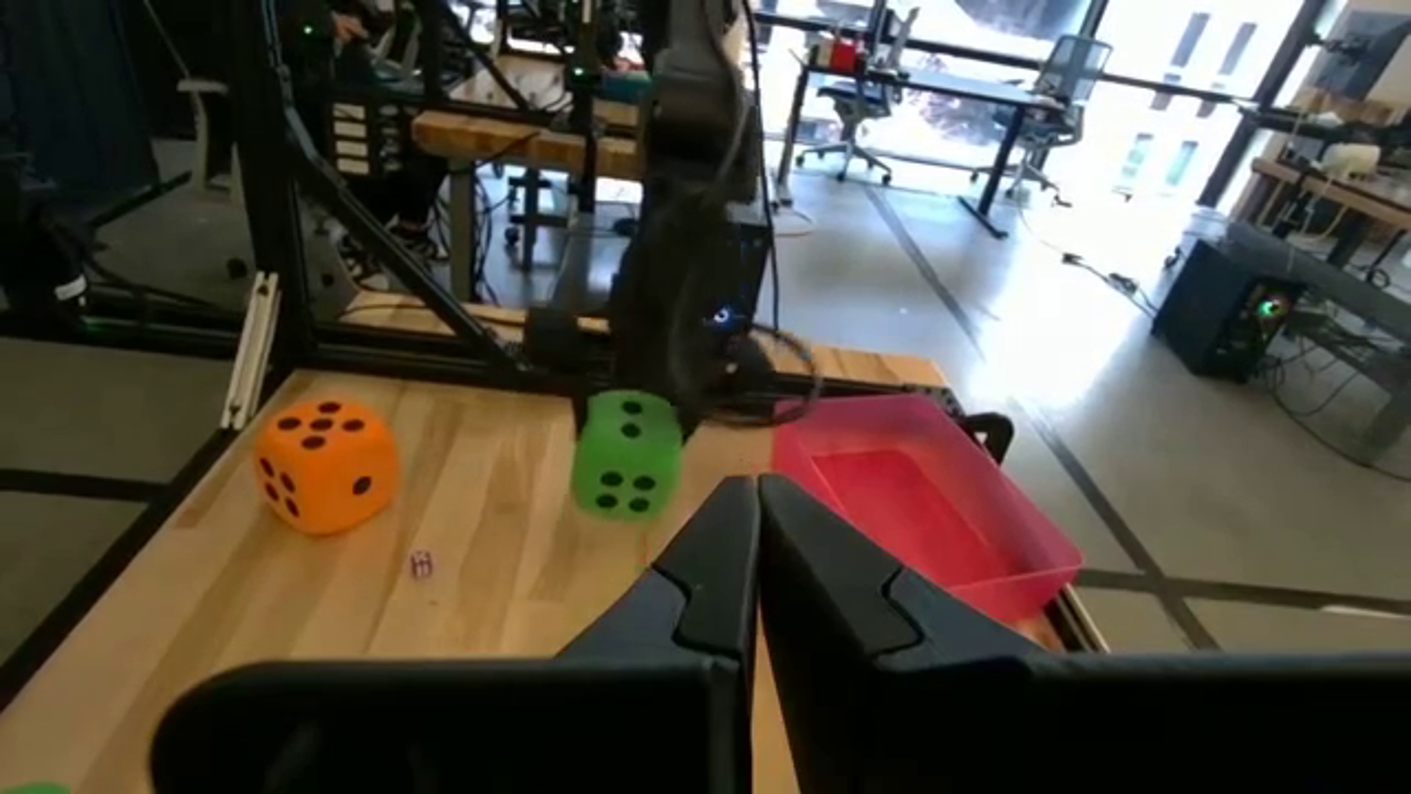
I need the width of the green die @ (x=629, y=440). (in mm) 80
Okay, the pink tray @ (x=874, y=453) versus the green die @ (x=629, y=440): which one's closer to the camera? green die
